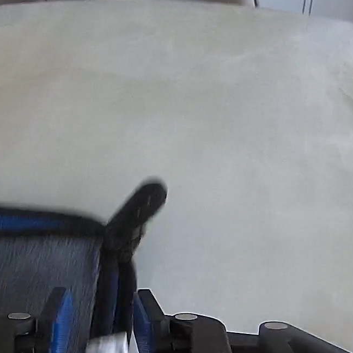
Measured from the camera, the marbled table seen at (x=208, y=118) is 302 mm away.
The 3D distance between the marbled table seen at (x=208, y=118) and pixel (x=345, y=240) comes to 133 mm.
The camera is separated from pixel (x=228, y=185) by 258 mm.
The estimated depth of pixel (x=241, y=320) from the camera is 196 mm.
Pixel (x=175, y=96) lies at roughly 320 mm from the camera.
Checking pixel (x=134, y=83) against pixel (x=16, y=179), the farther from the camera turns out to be pixel (x=134, y=83).
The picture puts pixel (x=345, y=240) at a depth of 231 mm.
